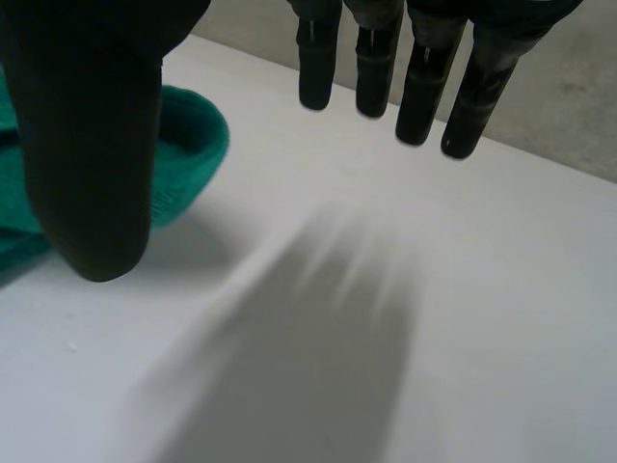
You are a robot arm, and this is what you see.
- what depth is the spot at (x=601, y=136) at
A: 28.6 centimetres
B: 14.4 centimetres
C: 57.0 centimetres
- C
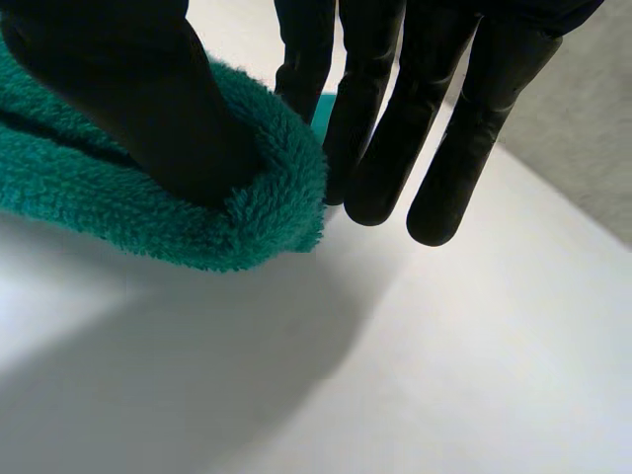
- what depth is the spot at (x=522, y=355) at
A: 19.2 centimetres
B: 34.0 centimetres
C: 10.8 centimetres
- B
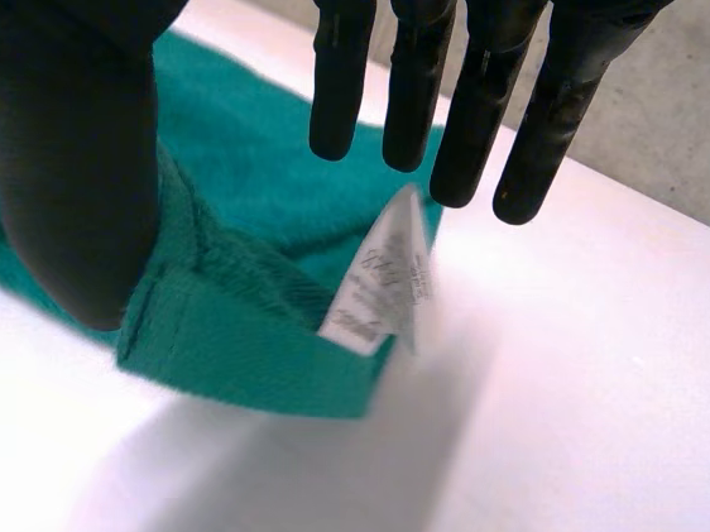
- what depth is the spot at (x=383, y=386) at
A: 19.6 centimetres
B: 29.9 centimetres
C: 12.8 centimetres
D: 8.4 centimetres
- B
